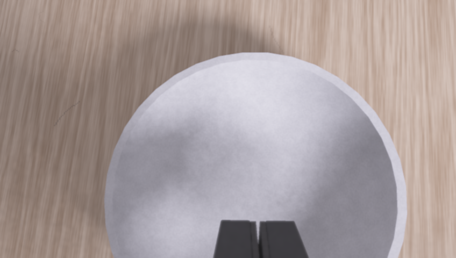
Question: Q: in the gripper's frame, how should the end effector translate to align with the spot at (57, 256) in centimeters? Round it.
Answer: Left: 8 cm, down: 4 cm

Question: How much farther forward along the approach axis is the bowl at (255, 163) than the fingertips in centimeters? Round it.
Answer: About 5 cm

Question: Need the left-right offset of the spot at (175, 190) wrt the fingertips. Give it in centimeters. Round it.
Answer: Left: 3 cm

